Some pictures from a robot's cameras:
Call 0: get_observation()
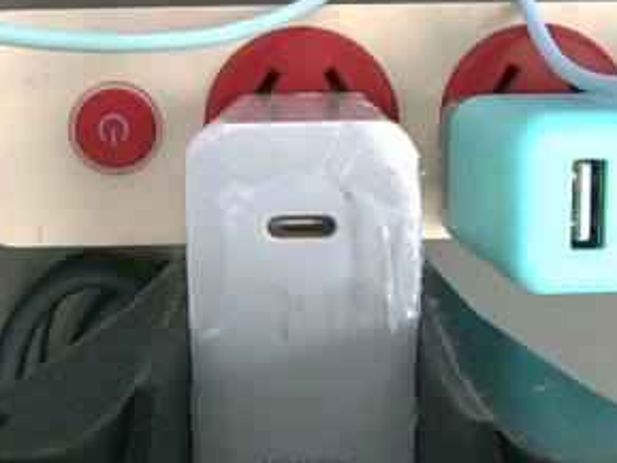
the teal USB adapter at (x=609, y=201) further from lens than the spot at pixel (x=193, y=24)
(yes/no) No.
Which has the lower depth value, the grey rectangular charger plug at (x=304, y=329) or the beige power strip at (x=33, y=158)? The grey rectangular charger plug.
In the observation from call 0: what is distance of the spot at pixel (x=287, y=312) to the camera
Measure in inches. 4.2 inches.
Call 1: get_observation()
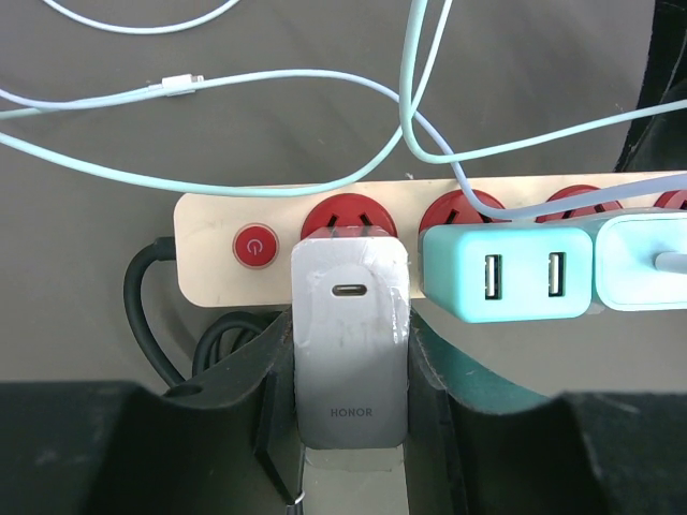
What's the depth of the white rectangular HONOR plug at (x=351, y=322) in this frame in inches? 4.2 inches.
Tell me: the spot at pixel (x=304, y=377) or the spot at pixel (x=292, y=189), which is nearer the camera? The spot at pixel (x=304, y=377).
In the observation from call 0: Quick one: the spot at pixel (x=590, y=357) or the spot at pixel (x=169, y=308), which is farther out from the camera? The spot at pixel (x=590, y=357).
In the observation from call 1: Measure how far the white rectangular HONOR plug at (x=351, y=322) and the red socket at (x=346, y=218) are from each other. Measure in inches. 2.1 inches.
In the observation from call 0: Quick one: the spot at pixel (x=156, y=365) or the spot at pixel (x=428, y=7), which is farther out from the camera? The spot at pixel (x=428, y=7).
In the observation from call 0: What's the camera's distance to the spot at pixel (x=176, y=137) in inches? 6.0 inches.
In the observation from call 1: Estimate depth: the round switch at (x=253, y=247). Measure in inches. 6.0 inches.
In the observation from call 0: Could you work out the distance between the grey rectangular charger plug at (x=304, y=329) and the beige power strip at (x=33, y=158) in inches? 2.9 inches.
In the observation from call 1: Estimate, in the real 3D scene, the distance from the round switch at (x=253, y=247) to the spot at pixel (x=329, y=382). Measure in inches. 2.6 inches.
